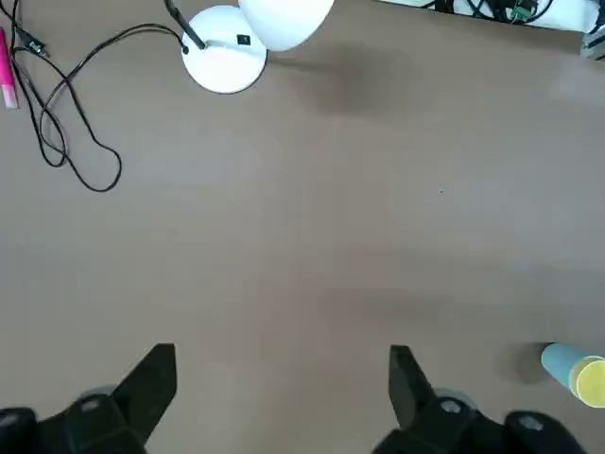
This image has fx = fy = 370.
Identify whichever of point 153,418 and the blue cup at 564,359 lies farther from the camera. blue cup at 564,359
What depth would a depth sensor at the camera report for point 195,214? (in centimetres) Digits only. 62.8
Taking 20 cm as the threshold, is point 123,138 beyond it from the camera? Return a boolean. true
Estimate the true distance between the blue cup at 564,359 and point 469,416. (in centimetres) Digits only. 65.6
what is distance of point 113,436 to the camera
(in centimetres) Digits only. 7.8
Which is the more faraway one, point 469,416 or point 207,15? point 207,15
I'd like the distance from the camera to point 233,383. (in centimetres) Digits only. 65.3
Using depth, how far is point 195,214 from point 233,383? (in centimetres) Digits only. 30.8
